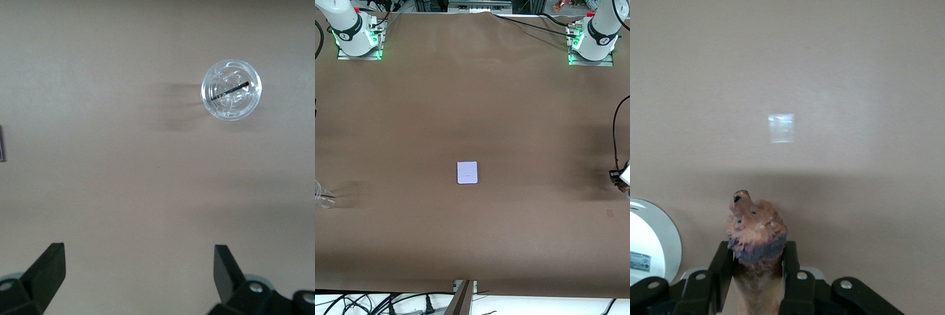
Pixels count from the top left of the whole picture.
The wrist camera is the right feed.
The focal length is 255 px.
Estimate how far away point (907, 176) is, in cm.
26.1
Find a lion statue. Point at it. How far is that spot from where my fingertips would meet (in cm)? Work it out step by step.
Where the fingertips would meet: at (757, 256), depth ≈ 16.4 cm
Lion statue: at (756, 230), depth ≈ 12.9 cm
Ahead = object depth - fingertip depth = 12.9 - 16.4 = -3.5 cm
Right of the fingertips ≈ 0.2 cm
Down from the fingertips ≈ -2.7 cm
Straight-line distance = √(ahead² + right² + down²) = √((-3.5)² + 0.2² + (-2.7)²) = 4.4 cm
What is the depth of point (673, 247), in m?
0.271
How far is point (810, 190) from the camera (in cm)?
27.1
